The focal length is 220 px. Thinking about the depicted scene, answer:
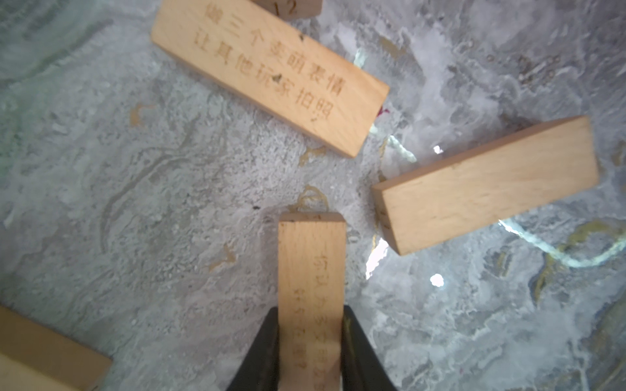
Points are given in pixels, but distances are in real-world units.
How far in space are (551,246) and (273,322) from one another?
123mm

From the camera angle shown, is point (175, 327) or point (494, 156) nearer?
point (494, 156)

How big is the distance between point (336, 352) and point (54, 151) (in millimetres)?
131

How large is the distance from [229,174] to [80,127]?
0.194 feet

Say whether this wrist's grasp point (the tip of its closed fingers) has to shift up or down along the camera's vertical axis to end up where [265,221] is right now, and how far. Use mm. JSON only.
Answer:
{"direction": "up", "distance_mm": 39}

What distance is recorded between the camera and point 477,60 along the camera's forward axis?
0.085 m

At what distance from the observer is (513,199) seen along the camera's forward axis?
7.9cm

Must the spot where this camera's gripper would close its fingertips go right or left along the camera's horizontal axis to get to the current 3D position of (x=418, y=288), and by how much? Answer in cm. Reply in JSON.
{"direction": "right", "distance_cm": 4.8}

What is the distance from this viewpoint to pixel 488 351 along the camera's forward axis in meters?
0.102

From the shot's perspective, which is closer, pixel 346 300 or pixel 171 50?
pixel 171 50

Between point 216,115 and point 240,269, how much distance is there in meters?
0.060

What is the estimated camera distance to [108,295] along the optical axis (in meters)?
0.094

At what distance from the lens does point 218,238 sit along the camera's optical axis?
3.62 inches

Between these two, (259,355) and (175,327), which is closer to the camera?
(259,355)

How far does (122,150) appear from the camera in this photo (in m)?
0.086

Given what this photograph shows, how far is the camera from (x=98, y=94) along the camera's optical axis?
83 millimetres

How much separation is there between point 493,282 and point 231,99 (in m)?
0.134

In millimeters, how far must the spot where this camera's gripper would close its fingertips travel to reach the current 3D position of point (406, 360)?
50

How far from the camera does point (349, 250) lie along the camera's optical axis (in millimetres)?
94

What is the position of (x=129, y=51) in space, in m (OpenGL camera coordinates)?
(-0.068, 0.049, -0.082)

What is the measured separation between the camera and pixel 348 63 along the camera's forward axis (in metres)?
0.071

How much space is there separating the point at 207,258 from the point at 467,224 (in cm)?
10.2

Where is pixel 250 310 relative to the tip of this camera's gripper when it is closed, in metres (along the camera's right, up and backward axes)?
(-0.026, 0.002, -0.001)

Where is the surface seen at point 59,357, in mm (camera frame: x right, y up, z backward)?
(-101, -62, -88)

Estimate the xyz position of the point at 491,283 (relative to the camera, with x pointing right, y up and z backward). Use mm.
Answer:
(81, -38, -98)
